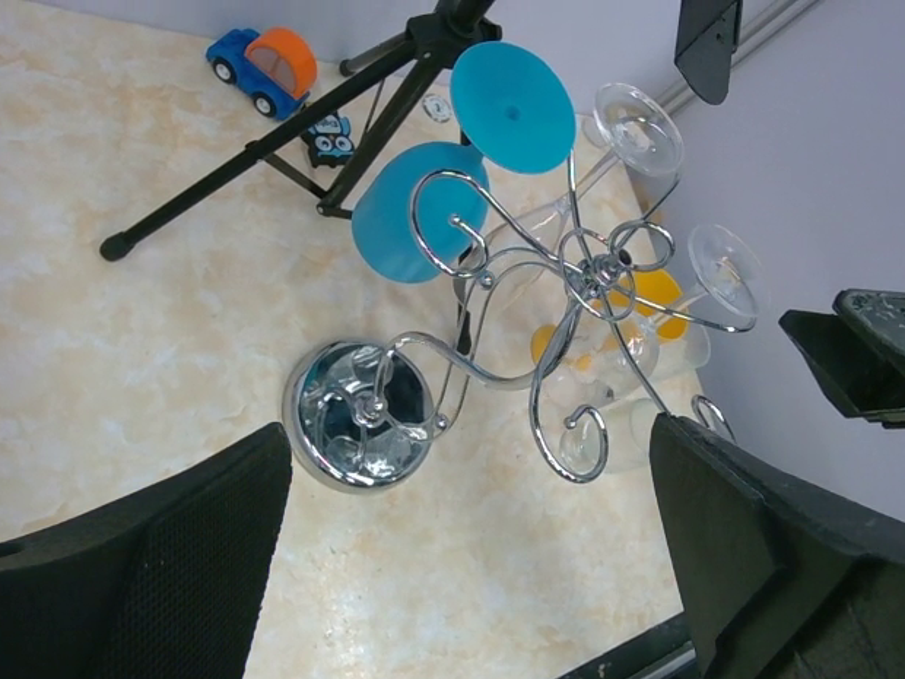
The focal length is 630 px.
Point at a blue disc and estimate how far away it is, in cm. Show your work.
Position in the image: (508, 95)
Endpoints: (461, 55), (564, 158)
Size in the image = sqrt((564 - 461)^2 + (158 - 55)^2) = 146 px
True size: about 7.4 cm
Distance = focal length * true size / size in the image = 630 * 7.4 / 146 = 31.9 cm
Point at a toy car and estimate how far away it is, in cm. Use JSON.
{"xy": [264, 64], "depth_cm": 61.2}
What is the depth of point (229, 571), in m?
0.109
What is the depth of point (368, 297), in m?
0.645
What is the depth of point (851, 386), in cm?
40.5
